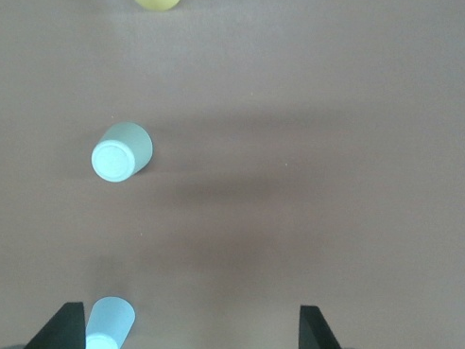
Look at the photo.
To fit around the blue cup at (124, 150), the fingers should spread 6.4 cm.
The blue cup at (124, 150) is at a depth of 46.4 cm.
